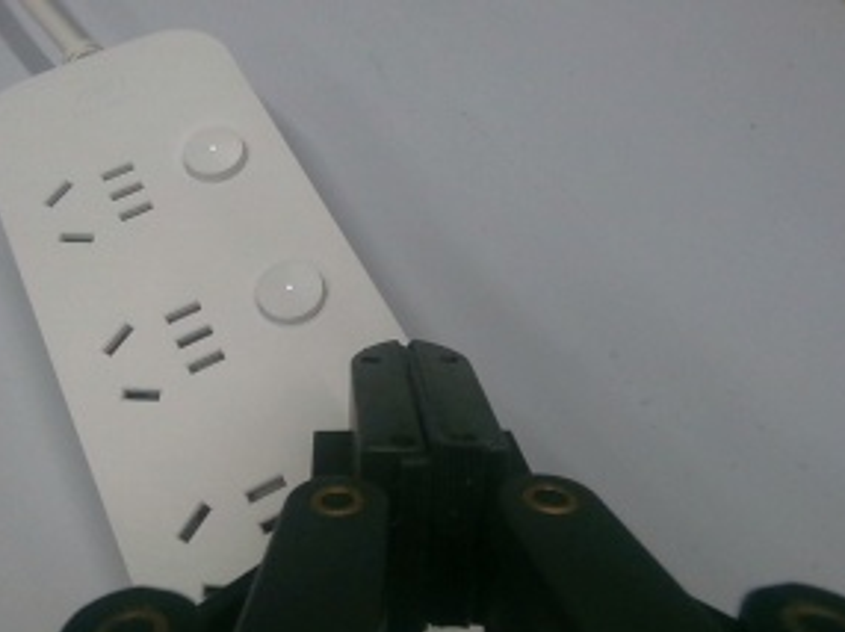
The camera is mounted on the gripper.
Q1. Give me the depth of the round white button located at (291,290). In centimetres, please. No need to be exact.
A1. around 14 centimetres

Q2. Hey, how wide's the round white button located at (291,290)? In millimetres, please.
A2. around 14 millimetres

